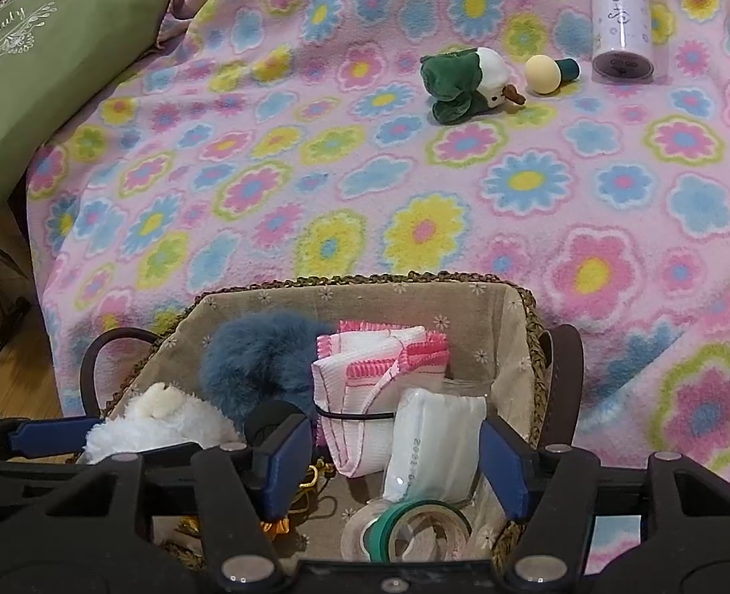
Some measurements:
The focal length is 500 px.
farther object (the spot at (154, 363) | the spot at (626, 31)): spot at (626, 31)
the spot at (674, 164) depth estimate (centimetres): 29.6
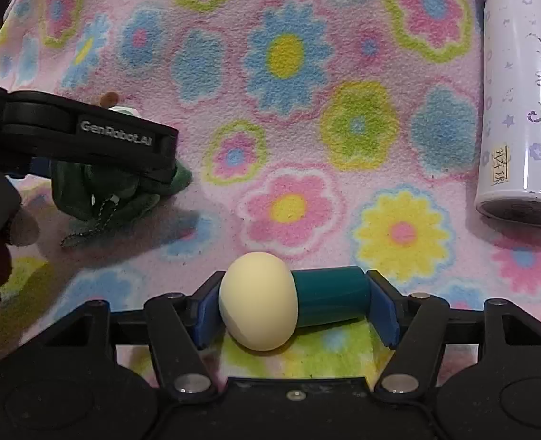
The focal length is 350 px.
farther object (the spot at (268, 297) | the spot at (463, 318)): spot at (268, 297)
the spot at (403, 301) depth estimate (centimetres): 9.8
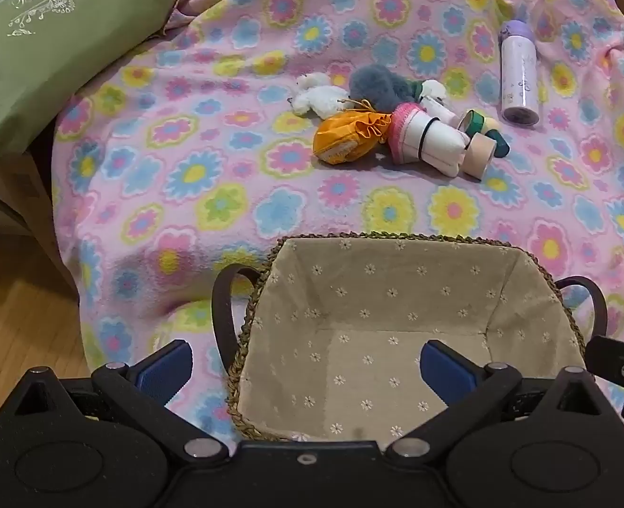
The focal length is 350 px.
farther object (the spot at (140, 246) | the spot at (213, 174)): spot at (213, 174)
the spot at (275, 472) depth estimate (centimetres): 5.3
